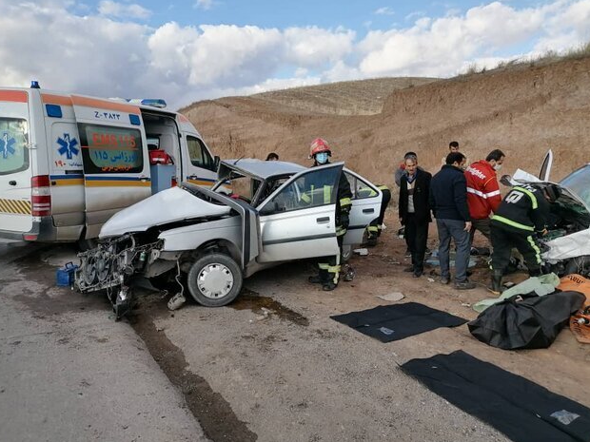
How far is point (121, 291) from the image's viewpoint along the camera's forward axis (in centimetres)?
462

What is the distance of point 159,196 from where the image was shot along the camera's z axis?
567 cm

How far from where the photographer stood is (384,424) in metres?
2.87

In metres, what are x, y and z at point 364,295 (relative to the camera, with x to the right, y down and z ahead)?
(0.91, 0.97, 5.67)

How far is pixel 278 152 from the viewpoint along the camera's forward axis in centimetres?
2126

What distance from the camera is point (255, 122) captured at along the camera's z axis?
954 inches

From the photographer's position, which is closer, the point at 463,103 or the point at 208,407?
the point at 208,407

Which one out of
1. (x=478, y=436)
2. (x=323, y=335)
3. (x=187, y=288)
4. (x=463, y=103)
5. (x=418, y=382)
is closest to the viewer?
(x=478, y=436)

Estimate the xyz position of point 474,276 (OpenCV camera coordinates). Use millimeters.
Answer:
(2704, 831, 6530)

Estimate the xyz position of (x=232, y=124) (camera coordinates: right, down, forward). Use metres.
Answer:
(-3.64, -5.62, 25.32)

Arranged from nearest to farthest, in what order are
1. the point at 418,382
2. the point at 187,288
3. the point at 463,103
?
the point at 418,382, the point at 187,288, the point at 463,103

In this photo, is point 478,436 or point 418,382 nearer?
point 478,436

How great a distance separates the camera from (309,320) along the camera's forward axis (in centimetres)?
469

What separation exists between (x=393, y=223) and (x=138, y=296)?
6916 millimetres

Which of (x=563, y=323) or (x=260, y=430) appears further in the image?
(x=563, y=323)

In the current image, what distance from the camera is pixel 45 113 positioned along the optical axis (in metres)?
6.12

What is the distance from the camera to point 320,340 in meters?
4.12

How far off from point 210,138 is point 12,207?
65.3ft

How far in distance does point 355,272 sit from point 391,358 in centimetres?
305

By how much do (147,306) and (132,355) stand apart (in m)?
1.37

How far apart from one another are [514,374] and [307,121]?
1965 centimetres

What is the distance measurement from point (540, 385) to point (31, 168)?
6.46 meters

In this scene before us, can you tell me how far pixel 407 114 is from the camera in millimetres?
16203
